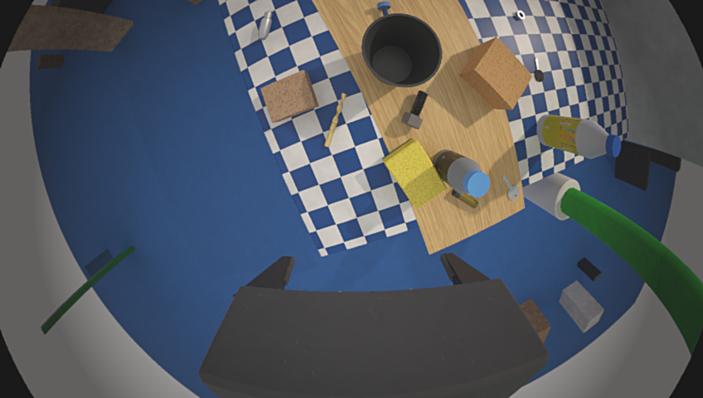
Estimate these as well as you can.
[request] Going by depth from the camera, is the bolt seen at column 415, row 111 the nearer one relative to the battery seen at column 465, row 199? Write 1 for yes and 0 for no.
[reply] 1
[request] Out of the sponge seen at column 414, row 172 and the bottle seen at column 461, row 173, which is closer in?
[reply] The bottle is closer to the camera.
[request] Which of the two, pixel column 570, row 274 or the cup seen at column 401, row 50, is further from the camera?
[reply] Pixel column 570, row 274 is the farther one.
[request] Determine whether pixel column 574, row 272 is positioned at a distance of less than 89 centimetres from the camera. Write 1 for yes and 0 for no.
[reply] 0
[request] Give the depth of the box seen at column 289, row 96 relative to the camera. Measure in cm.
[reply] I'd say 28.4 centimetres.
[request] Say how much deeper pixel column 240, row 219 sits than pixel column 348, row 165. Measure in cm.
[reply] 85.0 centimetres, approximately.
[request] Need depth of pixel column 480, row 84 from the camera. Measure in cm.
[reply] It's roughly 26.6 centimetres from the lens.
